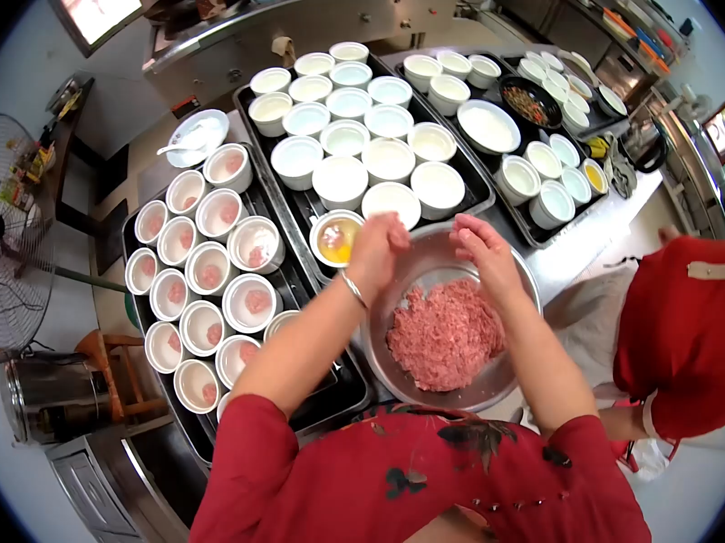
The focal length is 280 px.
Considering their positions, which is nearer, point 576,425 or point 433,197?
point 576,425

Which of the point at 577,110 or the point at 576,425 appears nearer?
the point at 576,425

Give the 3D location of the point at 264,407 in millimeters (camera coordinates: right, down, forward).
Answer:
(-95, 133, 237)

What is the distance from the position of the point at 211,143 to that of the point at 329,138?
31.6cm

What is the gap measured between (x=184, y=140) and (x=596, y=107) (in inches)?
53.65

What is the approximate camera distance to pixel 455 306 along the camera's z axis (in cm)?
44.9

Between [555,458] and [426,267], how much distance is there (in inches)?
15.15

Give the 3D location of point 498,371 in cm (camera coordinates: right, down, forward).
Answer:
(25.1, 18.7, 45.1)

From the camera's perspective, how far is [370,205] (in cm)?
46.1

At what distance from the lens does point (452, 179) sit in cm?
47.7

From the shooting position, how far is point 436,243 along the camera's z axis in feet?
1.609

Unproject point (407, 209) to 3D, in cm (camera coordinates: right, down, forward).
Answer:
(7.5, -10.5, 45.9)

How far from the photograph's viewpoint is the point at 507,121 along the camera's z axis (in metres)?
0.548

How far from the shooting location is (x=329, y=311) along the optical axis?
0.306 metres

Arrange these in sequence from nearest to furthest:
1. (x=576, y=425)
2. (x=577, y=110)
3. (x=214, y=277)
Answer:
(x=576, y=425) < (x=214, y=277) < (x=577, y=110)

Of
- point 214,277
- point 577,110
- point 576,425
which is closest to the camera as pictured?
point 576,425

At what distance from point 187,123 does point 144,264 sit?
364 mm

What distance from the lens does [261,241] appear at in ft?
1.687

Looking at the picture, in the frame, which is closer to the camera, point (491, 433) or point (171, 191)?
point (491, 433)

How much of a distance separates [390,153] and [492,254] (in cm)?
29.4

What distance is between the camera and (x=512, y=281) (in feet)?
0.957

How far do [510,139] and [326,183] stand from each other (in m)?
0.454

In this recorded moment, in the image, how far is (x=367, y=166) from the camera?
0.479 m
